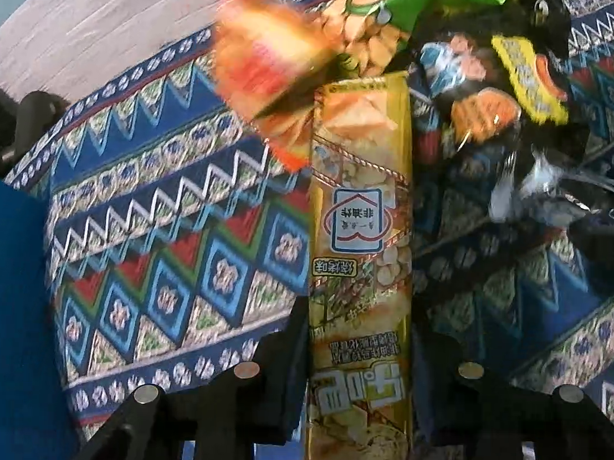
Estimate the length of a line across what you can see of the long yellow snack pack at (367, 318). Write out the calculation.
True size ≈ 3.2 cm
Endpoints: (309, 318), (411, 318)
Size in the image = 411 - 309 = 102 px
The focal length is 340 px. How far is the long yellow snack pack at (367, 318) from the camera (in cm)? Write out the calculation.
Distance = focal length × true size / size in the image = 340 × 3.2 / 102 = 10.7 cm
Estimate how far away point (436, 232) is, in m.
0.170
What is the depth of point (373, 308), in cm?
10.4
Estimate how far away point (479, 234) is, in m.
0.167
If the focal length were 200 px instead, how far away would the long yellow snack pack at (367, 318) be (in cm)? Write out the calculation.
Distance = focal length × true size / size in the image = 200 × 3.2 / 102 = 6.3 cm
